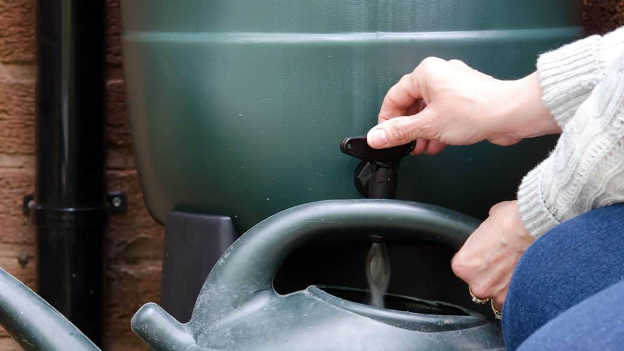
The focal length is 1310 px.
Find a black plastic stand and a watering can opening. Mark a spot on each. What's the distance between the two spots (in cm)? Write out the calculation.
Black plastic stand: pixel (187, 275), depth ≈ 118.3 cm
Watering can opening: pixel (404, 276), depth ≈ 117.9 cm
Offset in the image plane ≈ 19.7 cm
Depth offset = 118.3 - 117.9 = 0.4 cm
Total distance = √(offset in the image plane² + depth offset²) = √(19.7² + 0.4²) = 19.7 cm
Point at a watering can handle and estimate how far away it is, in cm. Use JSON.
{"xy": [313, 225], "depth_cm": 102.7}
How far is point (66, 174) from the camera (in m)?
1.389
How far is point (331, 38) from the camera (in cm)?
110.5
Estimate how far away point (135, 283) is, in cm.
152.8
